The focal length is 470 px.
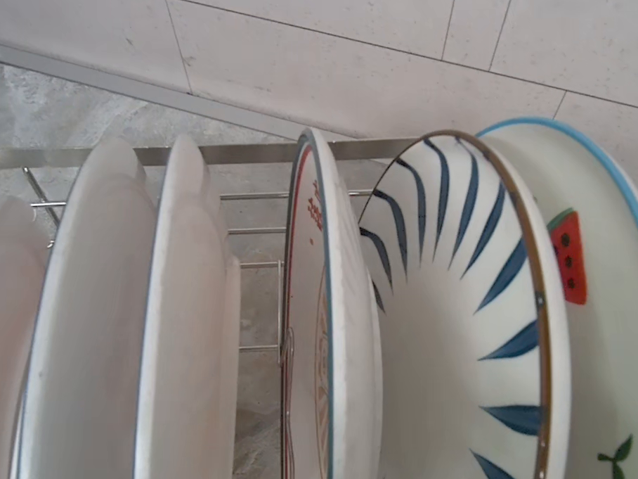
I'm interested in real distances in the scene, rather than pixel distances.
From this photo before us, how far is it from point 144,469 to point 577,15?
1.189 feet

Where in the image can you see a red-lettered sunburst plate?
(323,372)

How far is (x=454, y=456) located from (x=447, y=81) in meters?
0.308

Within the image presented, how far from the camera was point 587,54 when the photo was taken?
34.5 centimetres

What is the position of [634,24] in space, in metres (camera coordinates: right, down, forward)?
(0.209, -0.129, 0.322)

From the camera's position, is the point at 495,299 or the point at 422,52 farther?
the point at 422,52

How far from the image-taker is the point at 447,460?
0.564 feet

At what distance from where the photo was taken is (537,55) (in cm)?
35.9

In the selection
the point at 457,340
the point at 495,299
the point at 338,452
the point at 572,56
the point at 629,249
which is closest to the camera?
the point at 338,452

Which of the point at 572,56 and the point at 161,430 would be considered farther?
the point at 572,56

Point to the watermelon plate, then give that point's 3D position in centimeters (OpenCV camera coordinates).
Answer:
(608, 329), at (9.1, 2.7, 14.0)

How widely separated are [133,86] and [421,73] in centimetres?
28.1

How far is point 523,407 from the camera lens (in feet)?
0.444

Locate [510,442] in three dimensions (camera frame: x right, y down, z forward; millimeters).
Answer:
(61, 61, 139)

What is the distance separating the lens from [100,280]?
0.466 feet

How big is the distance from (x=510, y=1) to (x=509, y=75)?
0.052m

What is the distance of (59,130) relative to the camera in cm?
46.0

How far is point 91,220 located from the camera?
14.6cm

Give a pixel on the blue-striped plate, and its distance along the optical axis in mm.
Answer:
[454, 372], 175 mm

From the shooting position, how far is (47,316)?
12.3 centimetres
